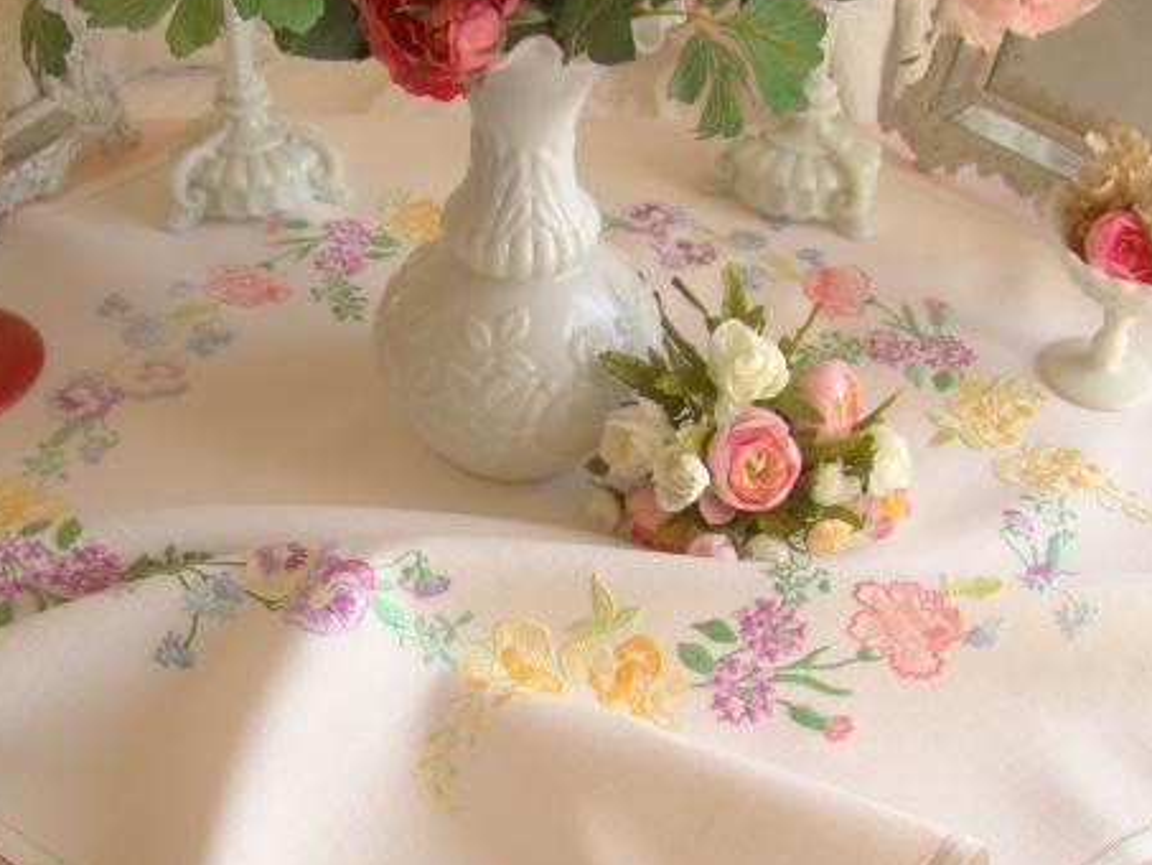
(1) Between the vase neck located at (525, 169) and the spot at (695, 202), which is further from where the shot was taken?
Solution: It would be the spot at (695, 202).
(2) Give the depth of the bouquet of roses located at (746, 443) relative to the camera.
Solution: Estimated at 89.2 centimeters.
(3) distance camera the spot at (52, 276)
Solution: Depth: 110.9 centimeters.
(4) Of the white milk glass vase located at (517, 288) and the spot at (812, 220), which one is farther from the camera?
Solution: The spot at (812, 220), it's more distant.
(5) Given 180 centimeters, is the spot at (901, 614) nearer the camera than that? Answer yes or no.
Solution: yes
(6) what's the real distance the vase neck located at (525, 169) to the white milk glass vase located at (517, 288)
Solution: roughly 5.9 centimeters
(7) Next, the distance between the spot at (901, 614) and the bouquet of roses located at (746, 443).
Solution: Around 10.9 centimeters.
